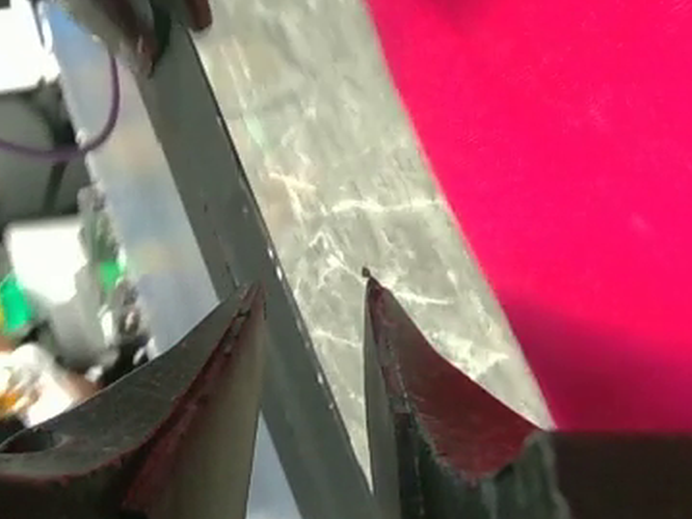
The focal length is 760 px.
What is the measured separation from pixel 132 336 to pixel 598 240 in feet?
2.729

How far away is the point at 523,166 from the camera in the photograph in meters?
0.175

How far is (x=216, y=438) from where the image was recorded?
0.329ft

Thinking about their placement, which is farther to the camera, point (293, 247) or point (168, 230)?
point (168, 230)

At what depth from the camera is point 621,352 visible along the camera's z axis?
6.45 inches

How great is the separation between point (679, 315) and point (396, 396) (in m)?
0.079

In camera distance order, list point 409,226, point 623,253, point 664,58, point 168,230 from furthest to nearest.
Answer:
point 168,230
point 409,226
point 623,253
point 664,58

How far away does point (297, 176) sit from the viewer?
0.305 m

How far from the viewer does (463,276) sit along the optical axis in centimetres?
21.3

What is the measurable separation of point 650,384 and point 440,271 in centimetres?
7.7

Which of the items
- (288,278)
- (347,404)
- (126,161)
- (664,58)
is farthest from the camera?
(126,161)

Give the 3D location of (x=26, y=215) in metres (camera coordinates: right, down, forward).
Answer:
(-1.078, -0.150, 2.534)

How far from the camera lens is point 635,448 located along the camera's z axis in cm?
3.5

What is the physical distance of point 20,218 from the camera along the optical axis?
2.532 m

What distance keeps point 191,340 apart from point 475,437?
0.172 ft

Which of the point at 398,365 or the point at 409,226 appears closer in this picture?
the point at 398,365

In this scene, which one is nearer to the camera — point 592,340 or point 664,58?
point 664,58

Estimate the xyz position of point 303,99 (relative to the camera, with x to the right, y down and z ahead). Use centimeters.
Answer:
(-1.6, -6.0, 27.9)

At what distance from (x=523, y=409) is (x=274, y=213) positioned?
17.3 cm

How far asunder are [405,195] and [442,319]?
0.039 m

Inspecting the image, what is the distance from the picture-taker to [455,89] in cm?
19.0

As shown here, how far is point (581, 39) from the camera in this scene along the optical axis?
0.147 m

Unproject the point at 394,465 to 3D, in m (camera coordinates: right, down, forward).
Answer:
(0.005, 0.021, 0.080)
